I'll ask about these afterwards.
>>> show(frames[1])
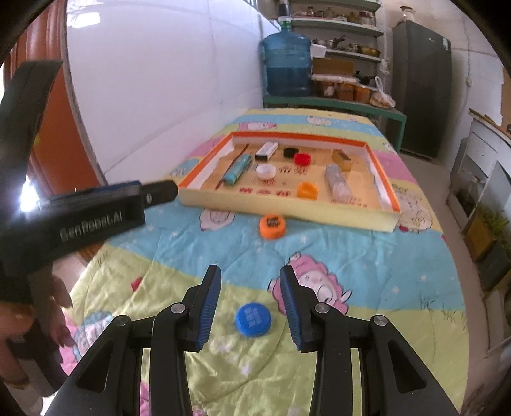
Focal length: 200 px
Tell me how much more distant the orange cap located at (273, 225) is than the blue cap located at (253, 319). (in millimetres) That's about 76mm.
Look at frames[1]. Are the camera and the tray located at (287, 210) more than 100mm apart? yep
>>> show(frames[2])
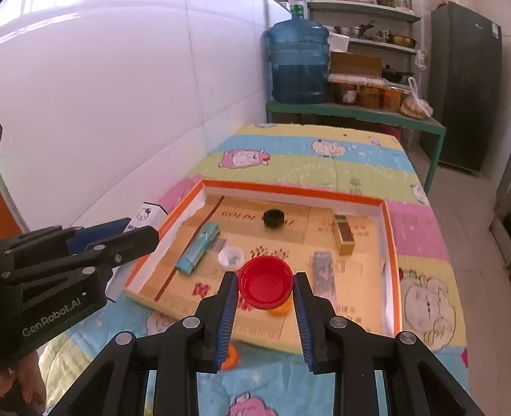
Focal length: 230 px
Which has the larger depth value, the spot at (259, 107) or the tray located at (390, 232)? The spot at (259, 107) is more distant.
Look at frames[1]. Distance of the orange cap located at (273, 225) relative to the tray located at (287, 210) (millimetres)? The distance is about 28mm.
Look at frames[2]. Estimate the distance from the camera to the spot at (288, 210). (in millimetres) It's 350mm away.
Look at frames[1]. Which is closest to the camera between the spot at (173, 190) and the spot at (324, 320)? That's the spot at (324, 320).
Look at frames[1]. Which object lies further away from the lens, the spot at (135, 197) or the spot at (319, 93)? The spot at (319, 93) is further.
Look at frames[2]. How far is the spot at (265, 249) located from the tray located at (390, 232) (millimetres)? Approximately 162mm.
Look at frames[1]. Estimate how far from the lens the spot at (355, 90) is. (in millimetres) The camera is 801mm from the spot at (355, 90).
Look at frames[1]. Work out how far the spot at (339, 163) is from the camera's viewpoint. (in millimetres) I'd say 319mm.
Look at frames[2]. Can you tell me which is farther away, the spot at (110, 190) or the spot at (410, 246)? I'd go with the spot at (110, 190).
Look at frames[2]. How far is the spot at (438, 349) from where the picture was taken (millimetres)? Looks like 146mm.
